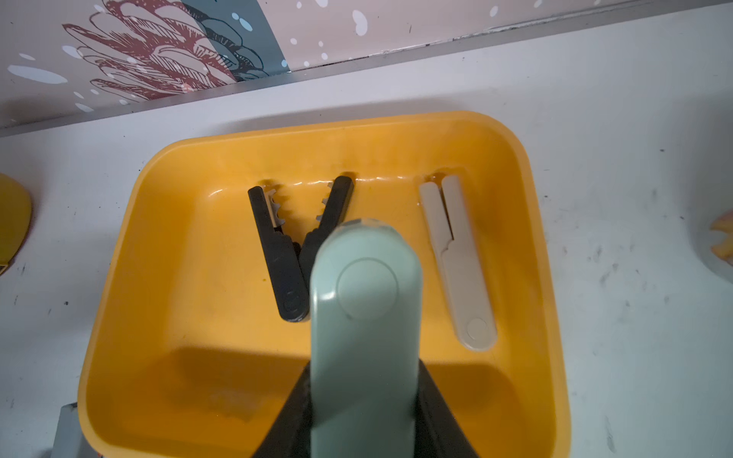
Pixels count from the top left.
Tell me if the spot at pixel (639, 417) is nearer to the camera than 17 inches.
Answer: Yes
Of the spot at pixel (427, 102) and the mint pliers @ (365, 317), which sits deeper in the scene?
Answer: The spot at pixel (427, 102) lies farther out.
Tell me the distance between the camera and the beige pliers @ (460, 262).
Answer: I'd say 9 inches.
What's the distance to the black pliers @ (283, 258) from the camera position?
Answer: I'd say 10 inches.
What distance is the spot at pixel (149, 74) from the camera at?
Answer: Roughly 15 inches from the viewpoint.
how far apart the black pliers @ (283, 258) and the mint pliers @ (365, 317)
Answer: 7 inches or so.
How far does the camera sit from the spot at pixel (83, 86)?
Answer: Maybe 16 inches.
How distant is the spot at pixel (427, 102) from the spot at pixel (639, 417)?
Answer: About 13 inches, straight-line.
